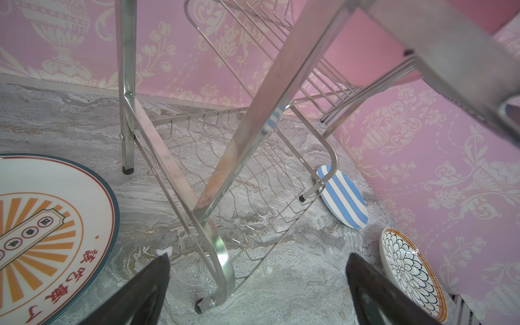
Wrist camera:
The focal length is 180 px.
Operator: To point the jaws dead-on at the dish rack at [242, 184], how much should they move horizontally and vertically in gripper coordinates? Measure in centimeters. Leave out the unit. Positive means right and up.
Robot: [-3.4, -14.4]
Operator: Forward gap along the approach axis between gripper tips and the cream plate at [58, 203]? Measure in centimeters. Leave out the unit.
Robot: 12.3
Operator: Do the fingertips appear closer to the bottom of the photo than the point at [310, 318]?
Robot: no
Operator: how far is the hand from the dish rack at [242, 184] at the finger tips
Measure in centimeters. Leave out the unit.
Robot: 31.7
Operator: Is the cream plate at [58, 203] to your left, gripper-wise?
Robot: yes
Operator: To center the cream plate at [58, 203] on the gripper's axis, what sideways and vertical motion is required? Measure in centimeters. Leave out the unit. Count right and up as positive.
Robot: [-25.7, -6.5]
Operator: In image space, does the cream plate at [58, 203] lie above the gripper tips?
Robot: yes
